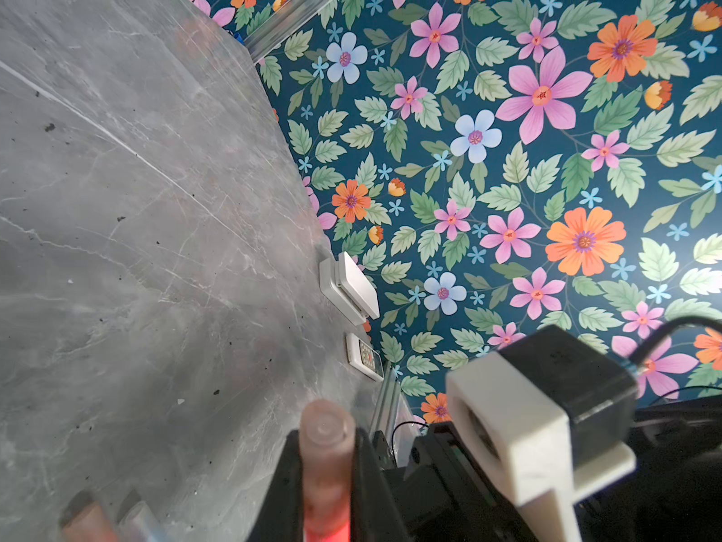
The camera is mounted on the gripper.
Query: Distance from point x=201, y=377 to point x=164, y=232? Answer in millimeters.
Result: Approx. 126 millimetres.
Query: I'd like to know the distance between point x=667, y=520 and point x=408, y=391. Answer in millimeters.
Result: Approx. 620 millimetres.
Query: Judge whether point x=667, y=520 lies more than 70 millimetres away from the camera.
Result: Yes.
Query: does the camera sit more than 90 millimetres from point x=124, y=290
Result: Yes.
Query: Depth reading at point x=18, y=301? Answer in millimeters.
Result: Approx. 150 millimetres.
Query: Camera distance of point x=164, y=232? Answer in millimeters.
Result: Approx. 257 millimetres.
